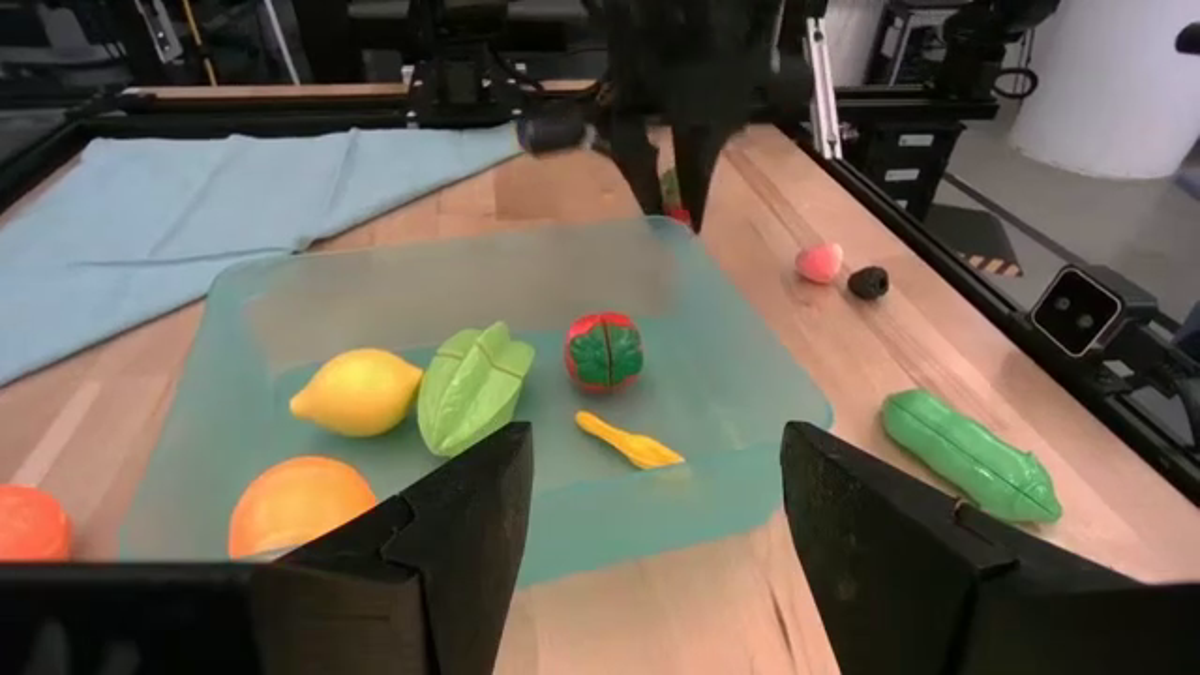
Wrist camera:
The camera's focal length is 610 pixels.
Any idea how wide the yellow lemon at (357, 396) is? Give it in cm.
I'd estimate 4.6 cm.
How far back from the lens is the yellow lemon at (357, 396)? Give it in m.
Depth: 0.287 m.
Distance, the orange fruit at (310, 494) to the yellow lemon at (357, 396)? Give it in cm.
Somewhere around 7.4 cm.
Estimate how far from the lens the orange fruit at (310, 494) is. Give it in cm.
It's 22.0 cm away.
